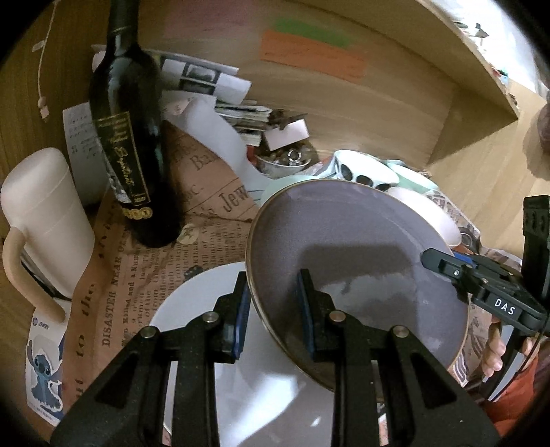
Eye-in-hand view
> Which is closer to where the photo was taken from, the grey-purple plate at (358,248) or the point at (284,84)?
The grey-purple plate at (358,248).
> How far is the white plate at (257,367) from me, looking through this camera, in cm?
About 14.2 cm.
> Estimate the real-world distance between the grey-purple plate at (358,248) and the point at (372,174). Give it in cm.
About 24.1 cm.
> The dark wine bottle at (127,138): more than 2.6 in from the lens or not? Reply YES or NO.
YES.
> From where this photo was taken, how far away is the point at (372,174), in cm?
About 35.3 cm.
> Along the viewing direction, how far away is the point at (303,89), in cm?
About 33.9 cm.
